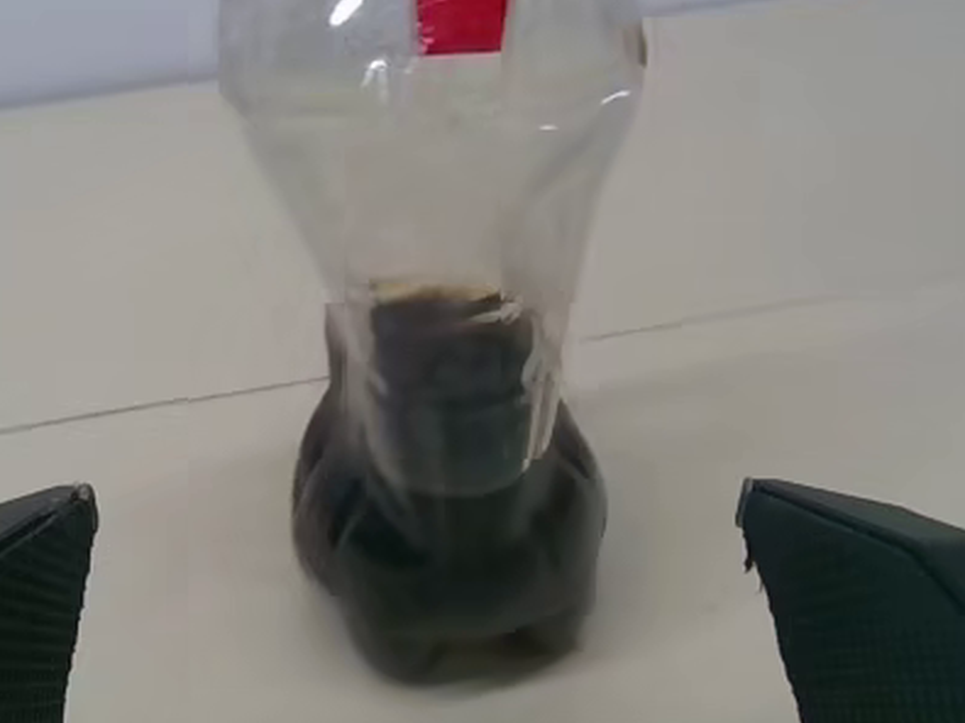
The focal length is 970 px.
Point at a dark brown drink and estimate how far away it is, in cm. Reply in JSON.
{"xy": [455, 543], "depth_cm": 15.3}
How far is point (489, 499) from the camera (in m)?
0.150
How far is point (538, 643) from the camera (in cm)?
17.1
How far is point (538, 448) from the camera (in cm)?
15.3
